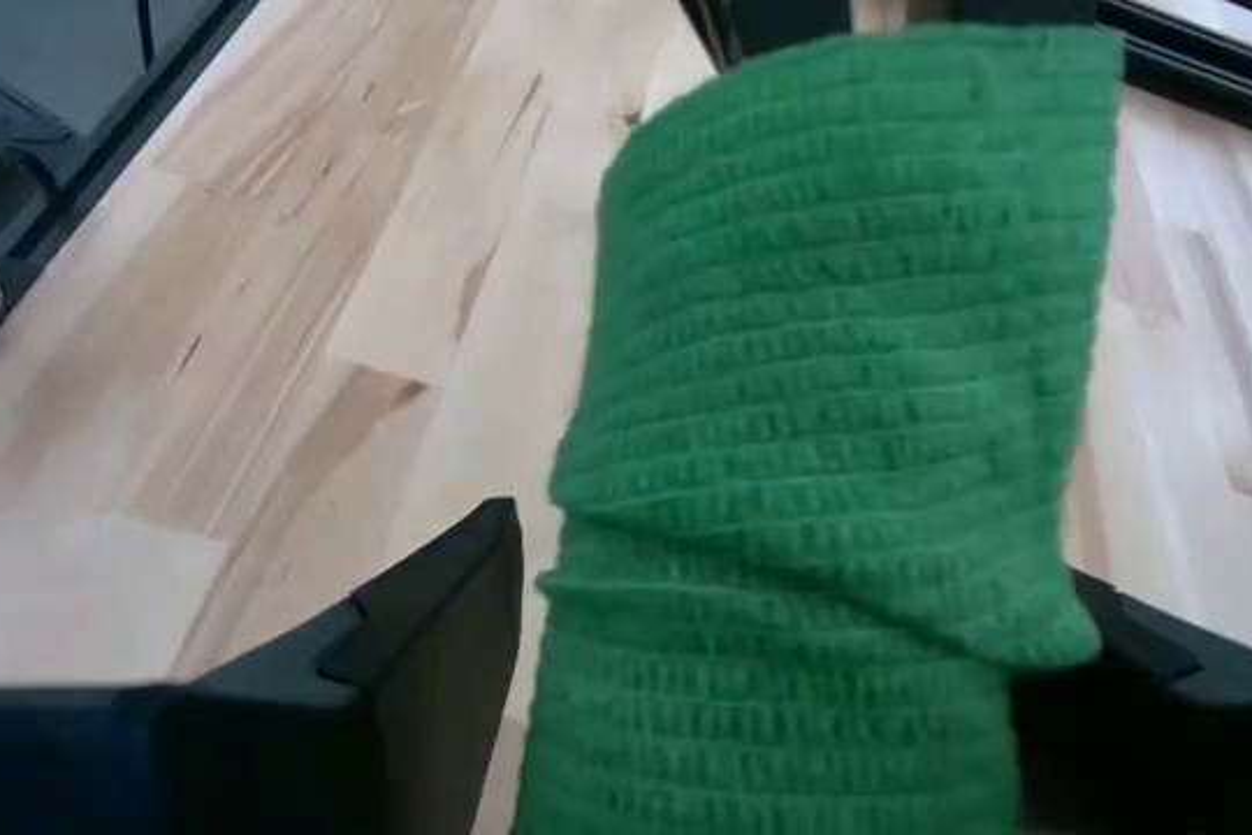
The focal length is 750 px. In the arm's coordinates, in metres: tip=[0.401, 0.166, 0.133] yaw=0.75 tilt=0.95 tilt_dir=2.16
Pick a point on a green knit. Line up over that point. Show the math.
Green knit: pixel (840, 395)
Where the gripper would land: (700, 540)
Offset right in the picture ≈ -0.004 m
Offset up in the picture ≈ -0.007 m, after correcting for the viewing angle (in raw pixels, the point is above the landing spot)
Picture right, in the arm's axes = (cos(yaw), sin(yaw)) = (cos(0.75), sin(0.75)) = (0.732, 0.682)
Picture up, in the arm's axes = (-sin(yaw), cos(yaw)) = (-0.682, 0.732)
Move = offset right × picture right + offset up × picture up = -0.004 × (0.732, 0.682) + (-0.007) × (-0.682, 0.732) = (0.002, -0.008) m
Goal = tip + move = (0.401, 0.166) + (0.002, -0.008) = (0.403, 0.158) m
Distance to move = √(0.002² + (-0.008)²) = 0.008 m
Already lined up (within 0.02 m)? 0.008 < 0.02, so yes
